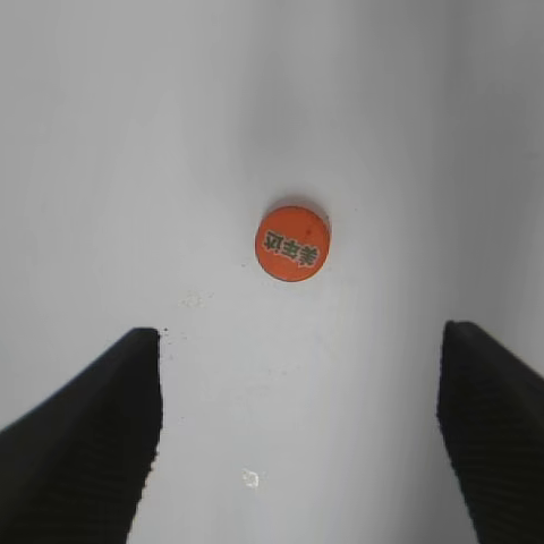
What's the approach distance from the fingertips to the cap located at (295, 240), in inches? 3.6
